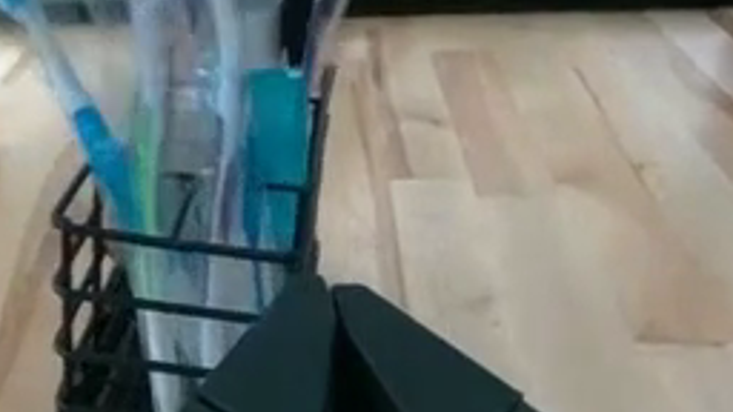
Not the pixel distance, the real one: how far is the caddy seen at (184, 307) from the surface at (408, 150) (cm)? 28.5 centimetres
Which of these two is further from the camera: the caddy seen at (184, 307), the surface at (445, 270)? the surface at (445, 270)
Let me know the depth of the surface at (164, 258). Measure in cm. 26.9 centimetres
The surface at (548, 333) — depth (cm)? 39.9 centimetres
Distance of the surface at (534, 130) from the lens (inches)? 22.1 inches
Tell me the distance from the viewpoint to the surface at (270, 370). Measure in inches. 3.2 inches
